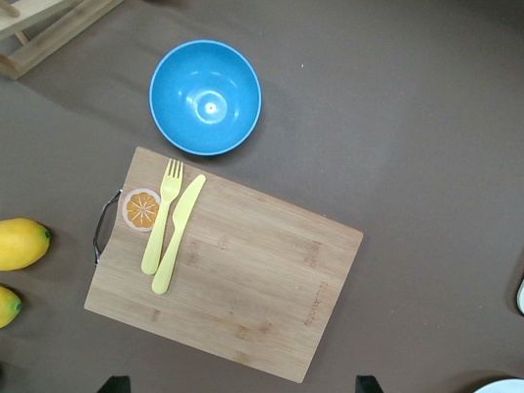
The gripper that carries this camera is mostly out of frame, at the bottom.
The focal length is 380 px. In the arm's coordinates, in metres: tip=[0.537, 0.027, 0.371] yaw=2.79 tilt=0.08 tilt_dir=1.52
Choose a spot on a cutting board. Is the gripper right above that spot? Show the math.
Cutting board: at (226, 280)
Spot straight below the gripper: (253, 240)
Gap right in the image ≈ -0.040 m
Gap up in the image ≈ -0.055 m
Image right, in the arm's axes = (cos(yaw), sin(yaw)) = (cos(2.79), sin(2.79)) = (-0.939, 0.344)
Image up, in the arm's axes = (-sin(yaw), cos(yaw)) = (-0.344, -0.939)
Move = gap right * image right + gap up * image up = -0.040 * (-0.939, 0.344) + (-0.055) * (-0.344, -0.939) = (0.056, 0.038) m
Target = tip + move = (0.537, 0.027) + (0.056, 0.038) = (0.593, 0.065) m
Length of the move = sqrt(0.056^2 + 0.038^2) = 0.068 m
Lined up (within 0.02 m)? 0.068 >= 0.02, so no
